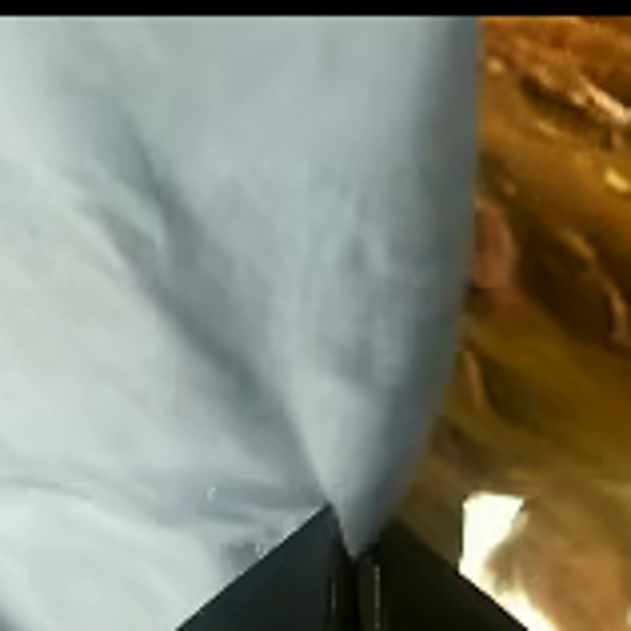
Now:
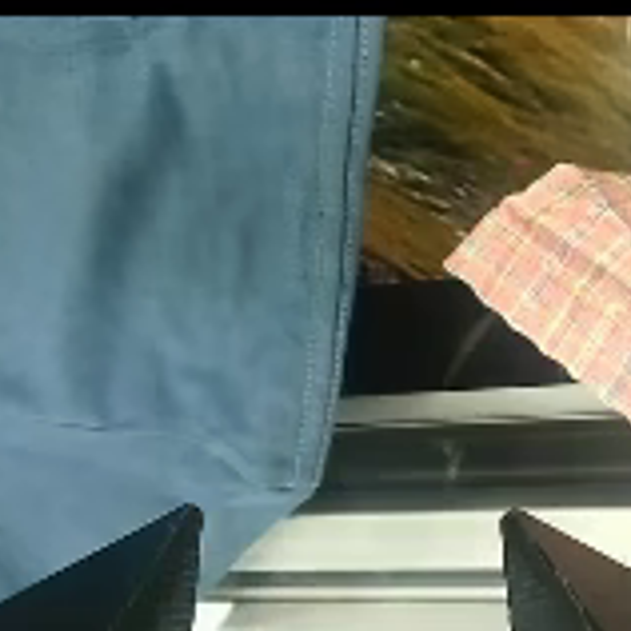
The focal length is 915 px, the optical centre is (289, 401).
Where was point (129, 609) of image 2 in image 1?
on the gripper
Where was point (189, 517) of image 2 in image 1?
on the gripper
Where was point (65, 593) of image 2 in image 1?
on the gripper
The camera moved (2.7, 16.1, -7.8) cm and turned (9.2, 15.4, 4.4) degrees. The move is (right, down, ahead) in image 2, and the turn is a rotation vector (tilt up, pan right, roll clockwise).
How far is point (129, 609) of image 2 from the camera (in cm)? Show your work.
Match in image 1: it moves with the camera, so can't triangulate
Estimated depth ≈ 12.9 cm
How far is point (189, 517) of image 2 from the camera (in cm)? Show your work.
Match in image 1: it moves with the camera, so can't triangulate
Estimated depth ≈ 16.2 cm
